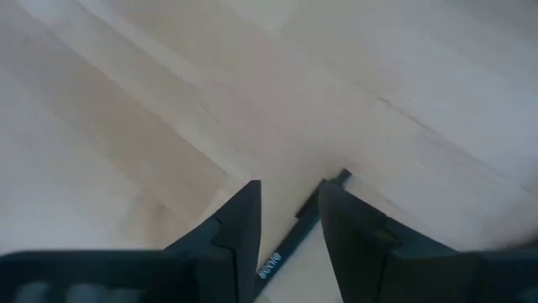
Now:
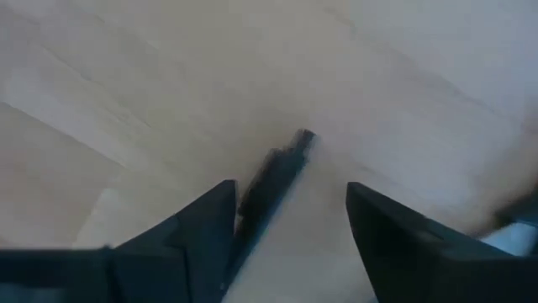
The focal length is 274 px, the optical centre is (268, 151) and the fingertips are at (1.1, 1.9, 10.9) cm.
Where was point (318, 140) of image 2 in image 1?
[353, 177]
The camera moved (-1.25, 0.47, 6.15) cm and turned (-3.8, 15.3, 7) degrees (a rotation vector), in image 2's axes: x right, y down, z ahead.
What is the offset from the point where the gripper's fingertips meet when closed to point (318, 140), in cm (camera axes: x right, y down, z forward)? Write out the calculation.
Match in image 1: (353, 177)
Lens distortion: small
Without the rotation = (353, 177) rotated by (3.8, -15.3, -7) degrees = (279, 152)
Parallax in x = 279 - 318 = -39 px
Pixels from centre = 279 - 268 = 11 px
Depth = (focal length × move right - pixels from centre × move ahead) / parallax = (274 × (-1.25) - 11 × 6.15) / (-39) = (-342.5 - 67.65) / (-39) = -410.15 / (-39) = 10.5 cm
Right of the camera = (x - centre x) × depth / focal length = (318 - 268) × 10.5 / 274 = 1.9 cm
Down from the camera = (y - centre y) × depth / focal length = (140 - 151) × 10.5 / 274 = -0.4 cm
Offset = (right, down, depth) - fingertips = (1.9, -0.4, 10.5) - (1.1, 1.9, 10.9) = (0.8, -2.3, -0.4) cm
Between the fingers? no
